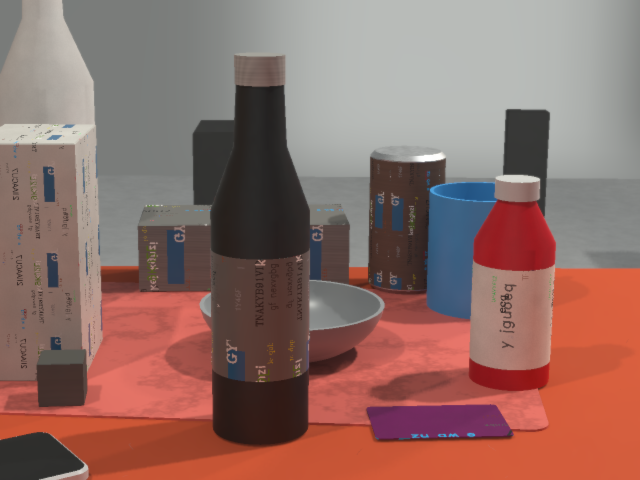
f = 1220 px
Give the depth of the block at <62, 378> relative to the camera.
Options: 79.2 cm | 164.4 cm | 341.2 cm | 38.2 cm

79.2 cm

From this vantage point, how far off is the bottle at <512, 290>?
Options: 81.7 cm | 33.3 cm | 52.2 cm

81.7 cm

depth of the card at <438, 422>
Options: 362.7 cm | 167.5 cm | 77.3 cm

77.3 cm

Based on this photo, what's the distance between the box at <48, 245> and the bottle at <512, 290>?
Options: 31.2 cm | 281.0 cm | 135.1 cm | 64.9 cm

31.2 cm

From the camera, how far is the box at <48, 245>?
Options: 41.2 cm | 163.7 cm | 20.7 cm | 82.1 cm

82.1 cm

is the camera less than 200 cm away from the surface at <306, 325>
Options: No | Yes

Yes

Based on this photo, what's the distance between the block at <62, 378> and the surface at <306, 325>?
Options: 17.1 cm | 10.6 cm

17.1 cm

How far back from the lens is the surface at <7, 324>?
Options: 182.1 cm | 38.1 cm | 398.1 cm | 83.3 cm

83.3 cm

